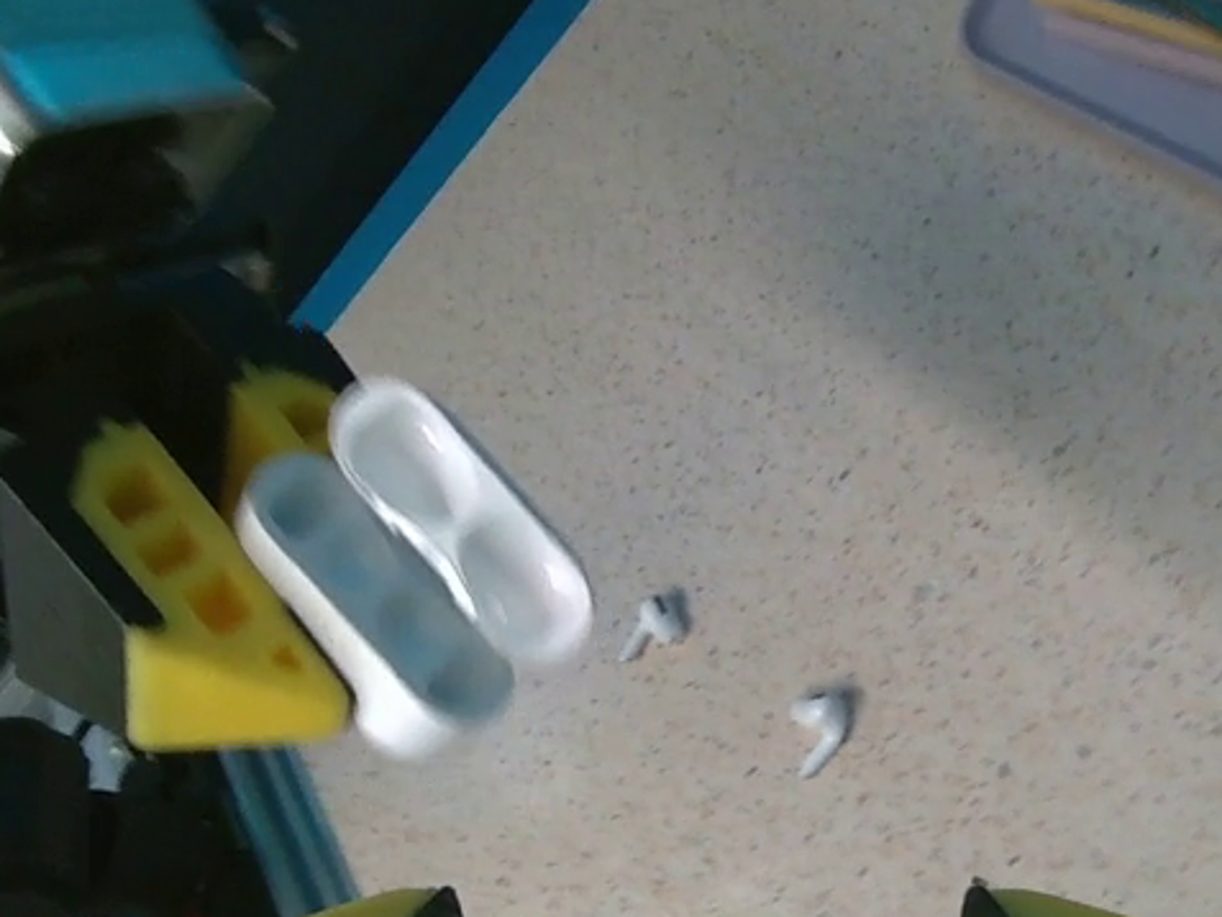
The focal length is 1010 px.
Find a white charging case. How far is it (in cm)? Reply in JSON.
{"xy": [421, 569], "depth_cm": 18.1}
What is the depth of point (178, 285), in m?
0.194
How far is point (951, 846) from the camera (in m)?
0.338
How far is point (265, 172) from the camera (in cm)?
66.2
